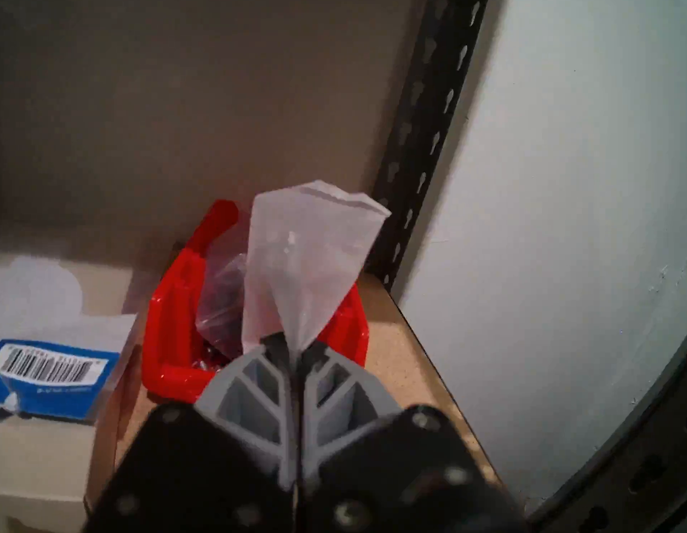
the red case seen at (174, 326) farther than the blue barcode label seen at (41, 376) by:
2 inches
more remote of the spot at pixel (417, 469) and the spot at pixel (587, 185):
the spot at pixel (587, 185)
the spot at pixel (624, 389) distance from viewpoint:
28 inches
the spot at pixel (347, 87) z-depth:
12 inches
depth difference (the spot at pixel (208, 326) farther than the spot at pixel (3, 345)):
2 inches
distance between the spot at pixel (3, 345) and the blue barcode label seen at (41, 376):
1 inch
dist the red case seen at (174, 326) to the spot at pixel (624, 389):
36 inches
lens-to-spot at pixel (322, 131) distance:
13 inches
